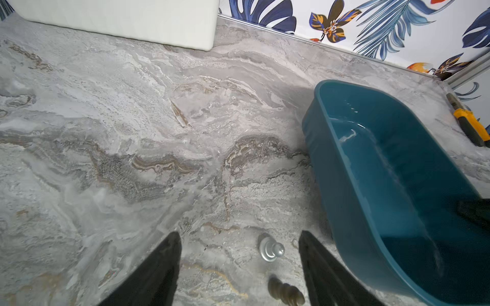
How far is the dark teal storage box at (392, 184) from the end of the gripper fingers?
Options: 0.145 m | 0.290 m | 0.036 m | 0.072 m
0.290 m
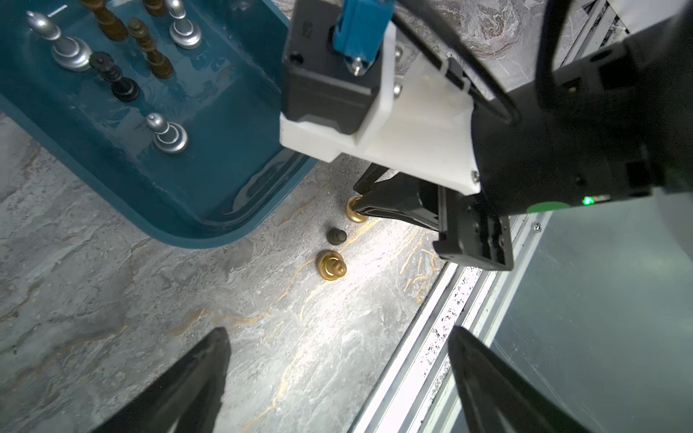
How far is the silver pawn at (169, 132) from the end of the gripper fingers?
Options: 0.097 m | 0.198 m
0.198 m
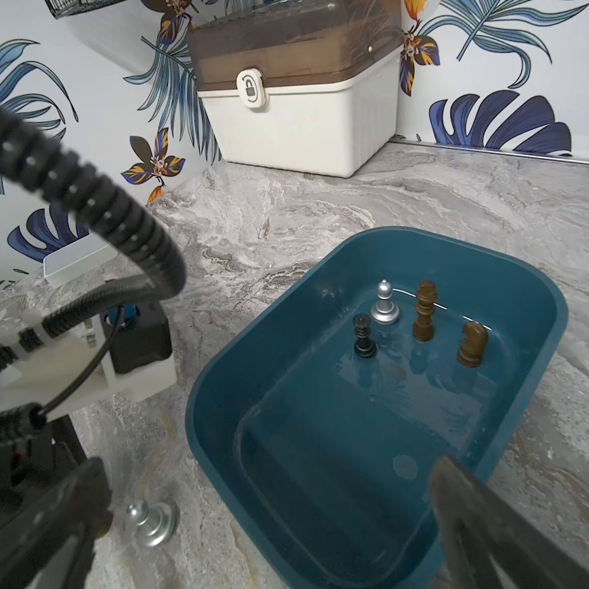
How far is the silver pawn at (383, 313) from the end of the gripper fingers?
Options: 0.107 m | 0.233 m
0.233 m
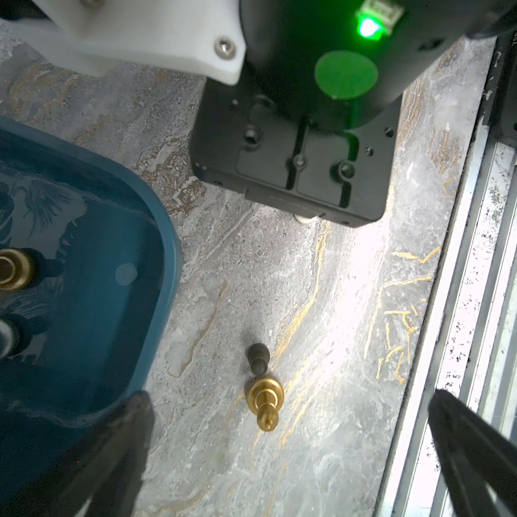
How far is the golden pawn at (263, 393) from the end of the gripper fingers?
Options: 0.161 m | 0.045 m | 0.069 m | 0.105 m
0.105 m
